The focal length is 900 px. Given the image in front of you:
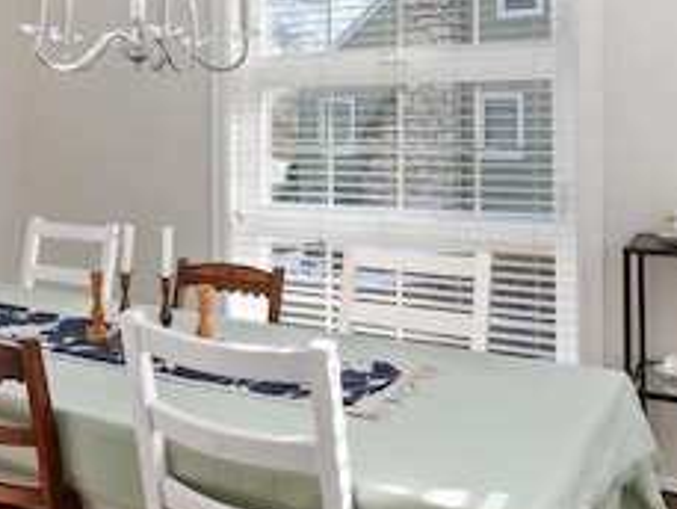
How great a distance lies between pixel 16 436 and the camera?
5.93ft

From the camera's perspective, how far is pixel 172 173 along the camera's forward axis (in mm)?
4141

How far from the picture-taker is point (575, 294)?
3451 mm

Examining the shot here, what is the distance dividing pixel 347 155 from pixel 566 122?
0.88 m

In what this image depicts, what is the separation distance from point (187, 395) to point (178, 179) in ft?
7.44

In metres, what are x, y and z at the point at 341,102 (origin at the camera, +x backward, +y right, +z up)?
(-3.79, 0.00, 0.65)

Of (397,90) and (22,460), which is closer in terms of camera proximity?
(22,460)

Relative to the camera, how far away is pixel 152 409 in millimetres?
1642

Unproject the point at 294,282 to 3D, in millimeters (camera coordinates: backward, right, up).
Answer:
(-3990, -212, -108)

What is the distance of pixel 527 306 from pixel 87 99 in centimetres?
230

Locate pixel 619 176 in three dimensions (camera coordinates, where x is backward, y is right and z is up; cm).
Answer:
(-331, 96, 29)

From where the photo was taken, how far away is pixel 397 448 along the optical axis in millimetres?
1766

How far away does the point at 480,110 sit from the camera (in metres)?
3.53

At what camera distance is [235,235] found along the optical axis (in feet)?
13.3

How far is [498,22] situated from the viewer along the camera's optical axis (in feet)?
11.4

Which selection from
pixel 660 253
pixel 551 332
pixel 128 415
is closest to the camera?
pixel 128 415

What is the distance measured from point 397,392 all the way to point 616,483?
48 centimetres

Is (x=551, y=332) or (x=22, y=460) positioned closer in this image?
(x=22, y=460)

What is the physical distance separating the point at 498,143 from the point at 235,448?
7.37 feet

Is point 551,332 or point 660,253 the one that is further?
point 551,332

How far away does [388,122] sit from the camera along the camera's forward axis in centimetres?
369

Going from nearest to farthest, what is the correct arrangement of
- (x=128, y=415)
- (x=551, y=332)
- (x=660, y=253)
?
(x=128, y=415)
(x=660, y=253)
(x=551, y=332)

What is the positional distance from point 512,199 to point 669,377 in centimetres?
80
